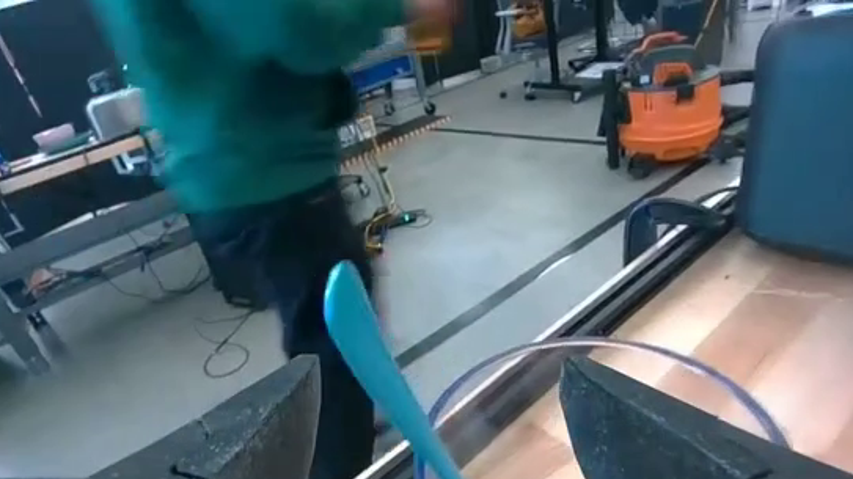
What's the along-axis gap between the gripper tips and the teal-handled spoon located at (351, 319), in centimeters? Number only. 0.9
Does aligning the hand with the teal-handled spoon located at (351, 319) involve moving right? no
